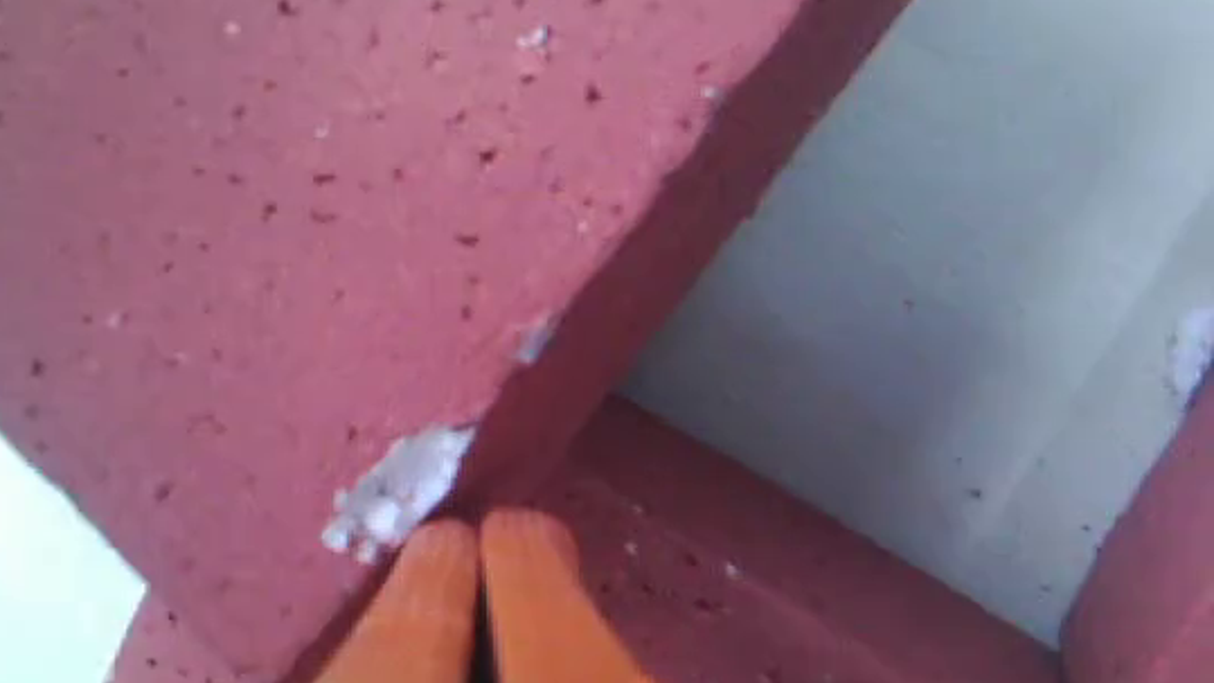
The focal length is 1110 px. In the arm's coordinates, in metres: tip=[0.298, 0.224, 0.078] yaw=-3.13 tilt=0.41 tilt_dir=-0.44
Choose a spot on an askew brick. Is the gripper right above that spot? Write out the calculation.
Askew brick: at (841, 675)
Where the gripper would land: (585, 477)
Gap right in the image ~ 0.036 m
Gap up in the image ~ -0.022 m
Image right, in the arm's axes = (cos(yaw), sin(yaw)) = (cos(-3.13), sin(-3.13)) = (-1.000, -0.012)
Image up, in the arm's axes = (-sin(yaw), cos(yaw)) = (0.012, -1.000)
Move = gap right * image right + gap up * image up = 0.036 * (-1.000, -0.012) + (-0.022) * (0.012, -1.000) = (-0.036, 0.022) m
Goal = tip + move = (0.298, 0.224) + (-0.036, 0.022) = (0.262, 0.246) m
Distance to move = sqrt((-0.036)**2 + 0.022**2) = 0.042 m
Lined up (within 0.02 m)? 0.042 >= 0.02, so no
